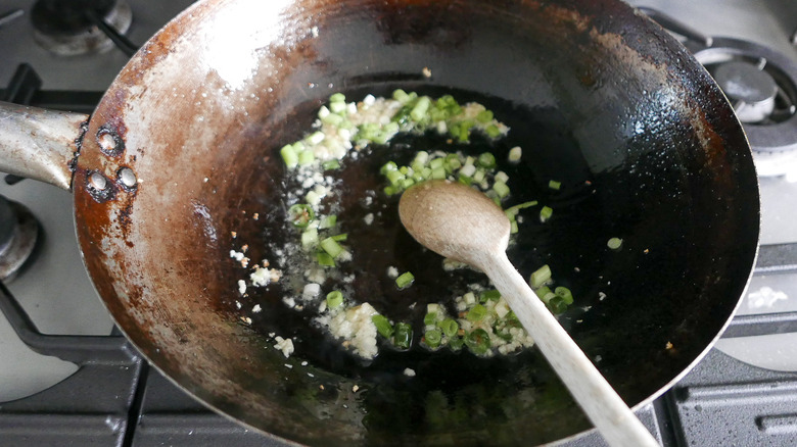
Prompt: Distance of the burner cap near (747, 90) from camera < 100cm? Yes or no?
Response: Yes.

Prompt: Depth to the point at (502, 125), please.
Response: Around 59.9cm.

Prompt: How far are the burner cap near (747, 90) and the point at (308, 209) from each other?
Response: Straight line: 33.9cm.

